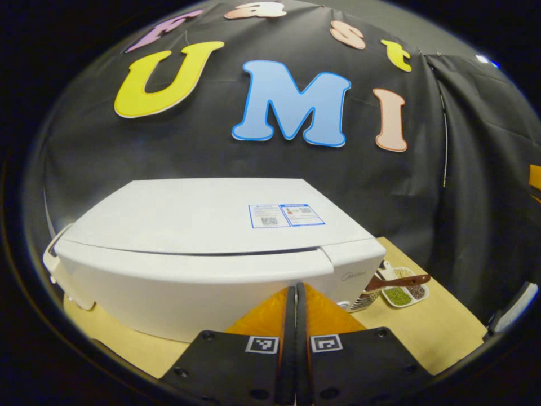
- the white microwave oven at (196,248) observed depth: 153 millimetres
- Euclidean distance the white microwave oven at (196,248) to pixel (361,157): 612 millimetres
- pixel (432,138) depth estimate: 542 millimetres
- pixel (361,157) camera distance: 563 millimetres
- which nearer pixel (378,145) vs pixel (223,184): Pixel (223,184)
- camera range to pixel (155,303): 133 millimetres
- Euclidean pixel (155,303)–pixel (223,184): 248 millimetres
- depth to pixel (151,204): 224 millimetres
